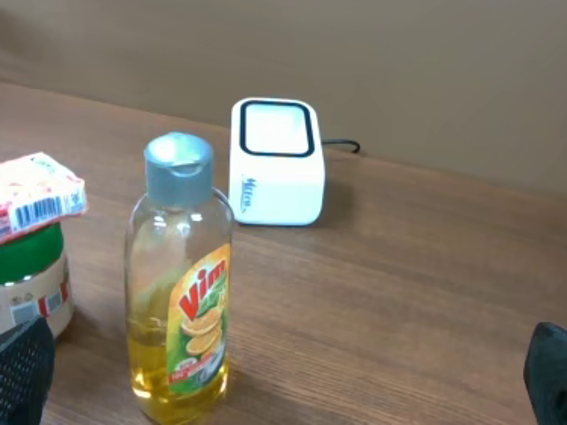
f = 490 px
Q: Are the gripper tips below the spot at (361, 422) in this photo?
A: No
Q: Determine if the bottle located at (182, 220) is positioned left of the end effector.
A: Yes
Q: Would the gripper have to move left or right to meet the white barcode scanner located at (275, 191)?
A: Left
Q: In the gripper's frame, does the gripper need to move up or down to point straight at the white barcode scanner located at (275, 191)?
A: Down
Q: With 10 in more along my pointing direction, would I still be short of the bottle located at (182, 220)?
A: No
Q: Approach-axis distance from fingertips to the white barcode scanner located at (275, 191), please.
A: 33.4 cm
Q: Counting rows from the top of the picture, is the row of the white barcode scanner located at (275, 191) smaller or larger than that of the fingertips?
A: Smaller
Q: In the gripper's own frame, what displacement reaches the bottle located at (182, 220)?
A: Left 5.1 cm, down 4.7 cm and forward 12.6 cm
